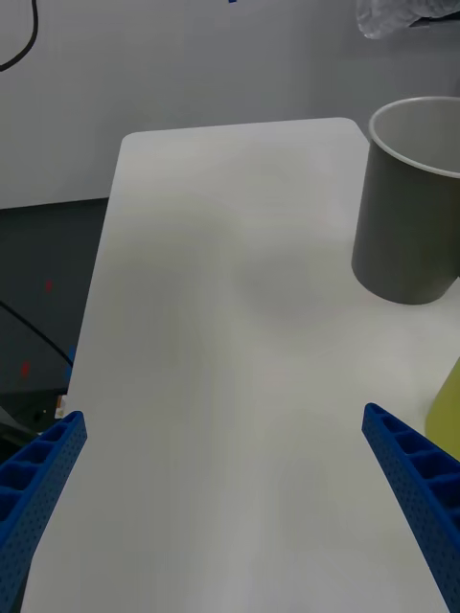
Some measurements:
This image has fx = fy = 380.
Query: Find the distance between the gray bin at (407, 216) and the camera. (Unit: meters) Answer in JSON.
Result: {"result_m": 0.448}
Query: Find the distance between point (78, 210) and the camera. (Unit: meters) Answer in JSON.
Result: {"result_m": 1.880}
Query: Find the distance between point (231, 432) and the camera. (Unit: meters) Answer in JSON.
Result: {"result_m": 0.430}
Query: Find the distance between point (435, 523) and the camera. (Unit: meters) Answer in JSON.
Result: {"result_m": 0.108}
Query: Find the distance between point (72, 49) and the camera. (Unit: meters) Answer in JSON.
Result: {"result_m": 1.383}
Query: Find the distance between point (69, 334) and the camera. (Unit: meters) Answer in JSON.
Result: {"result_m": 1.422}
